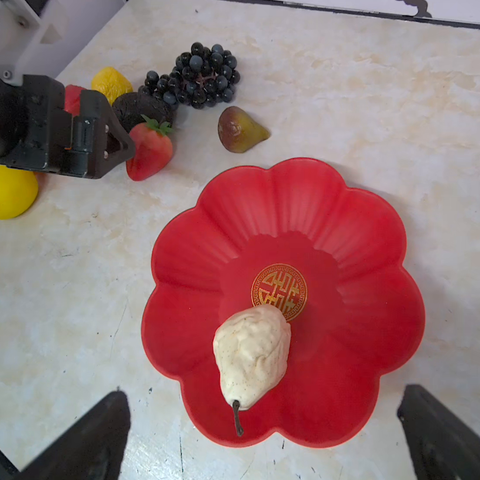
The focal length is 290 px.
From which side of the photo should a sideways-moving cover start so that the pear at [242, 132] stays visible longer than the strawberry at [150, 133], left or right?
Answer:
left
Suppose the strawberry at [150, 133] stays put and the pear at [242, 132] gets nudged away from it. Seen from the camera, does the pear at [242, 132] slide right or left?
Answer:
right
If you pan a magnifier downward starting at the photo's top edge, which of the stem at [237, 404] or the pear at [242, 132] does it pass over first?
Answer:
the pear
